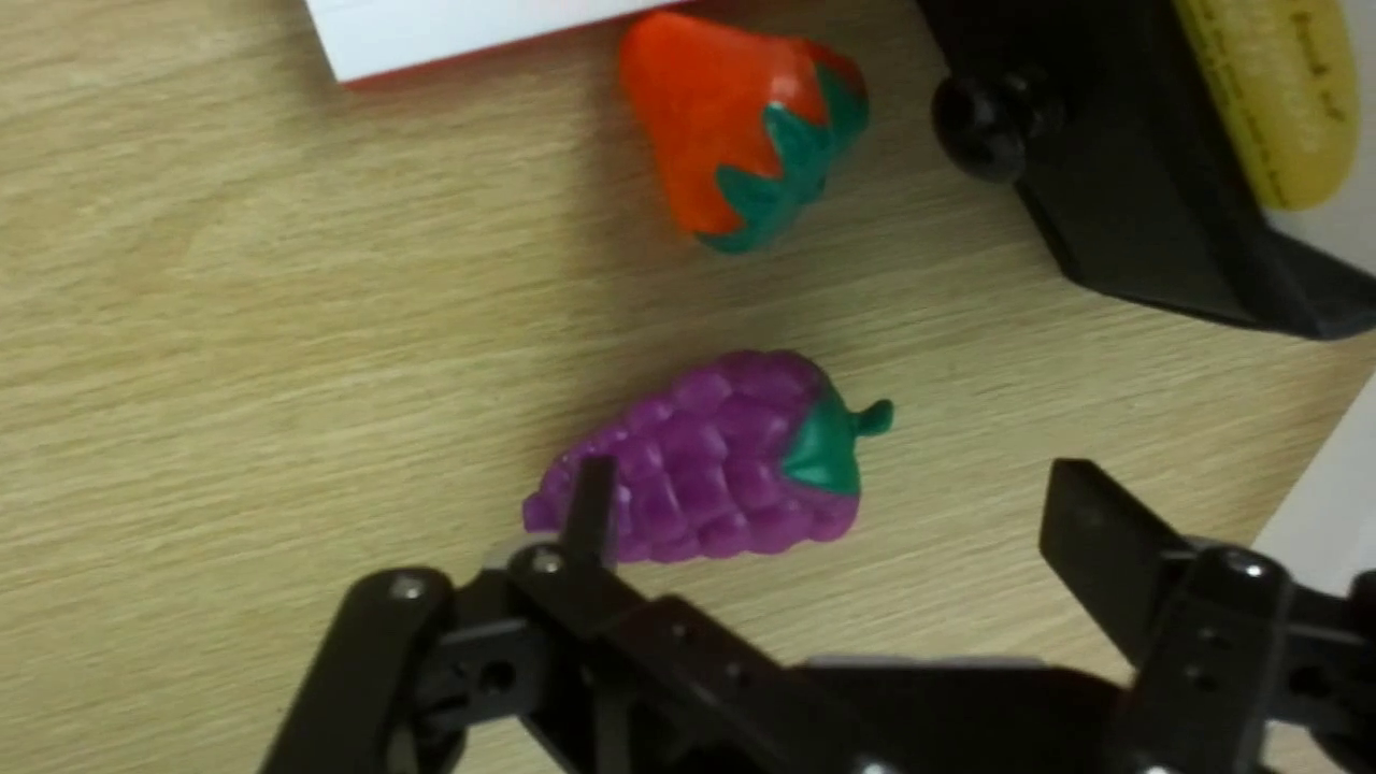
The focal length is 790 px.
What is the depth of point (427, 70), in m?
0.163
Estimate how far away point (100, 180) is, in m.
0.159
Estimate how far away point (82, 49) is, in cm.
15.2
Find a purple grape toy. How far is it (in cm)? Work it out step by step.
Pixel: (711, 463)
Endpoints: (699, 367), (715, 558)
Size in the image = √((715 - 699)² + (558 - 367)²) = 192 px
True size ≈ 4.2 cm
Distance = focal length · true size / size in the image = 790 · 4.2 / 192 = 17.3 cm
